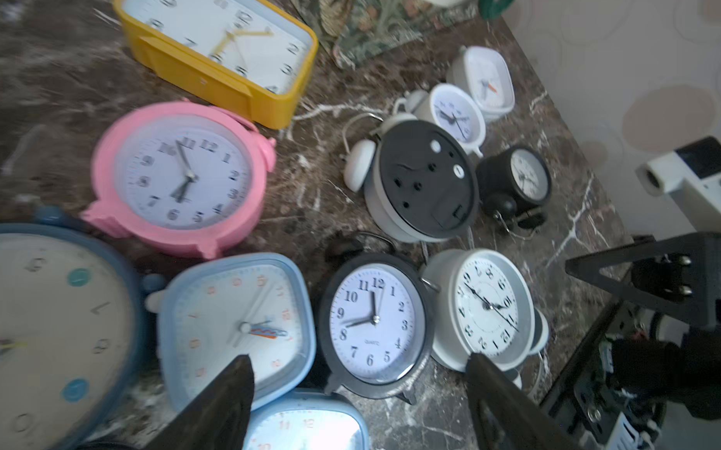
Which is at less depth: the pale blue square clock at (x=236, y=324) or the yellow rectangular clock at (x=216, y=42)? Tell me briefly.
The pale blue square clock is in front.

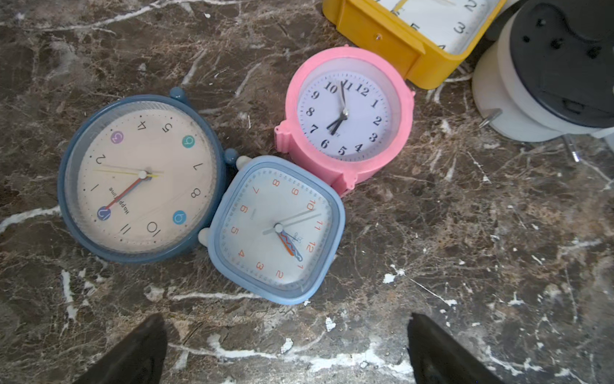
Which is at less depth: the dark blue round clock at (x=140, y=180) or the spot at (x=541, y=231)? Tell me briefly.
The dark blue round clock at (x=140, y=180) is in front.

